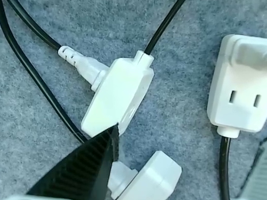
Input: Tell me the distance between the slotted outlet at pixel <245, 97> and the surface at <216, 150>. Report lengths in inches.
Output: ~1.7 in
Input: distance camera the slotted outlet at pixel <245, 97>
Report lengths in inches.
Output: ~4.6 in
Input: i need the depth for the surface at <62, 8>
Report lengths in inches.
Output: ~5.7 in
